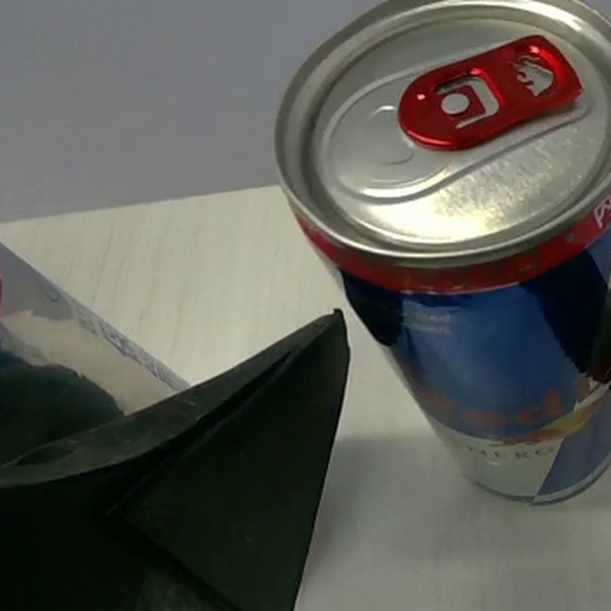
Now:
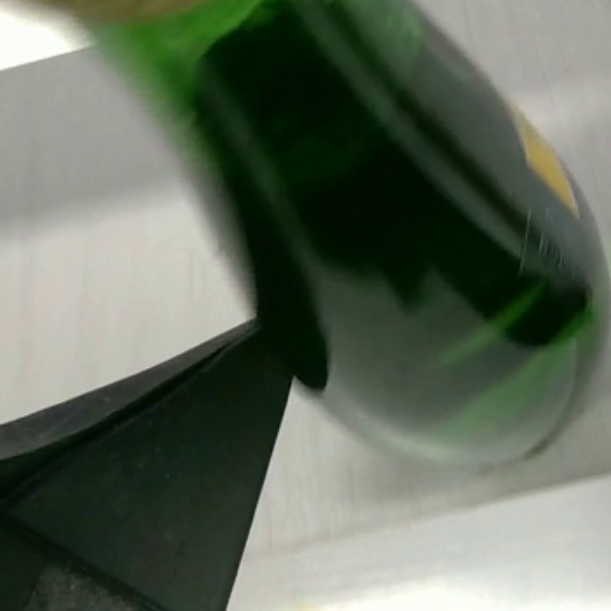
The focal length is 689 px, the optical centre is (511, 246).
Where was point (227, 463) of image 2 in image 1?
on the gripper
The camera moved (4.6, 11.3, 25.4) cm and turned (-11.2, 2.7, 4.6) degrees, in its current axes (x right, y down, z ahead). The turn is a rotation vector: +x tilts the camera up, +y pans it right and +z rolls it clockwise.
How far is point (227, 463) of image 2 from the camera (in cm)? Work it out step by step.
Match in image 1: it moves with the camera, so can't triangulate
Depth: about 11.7 cm
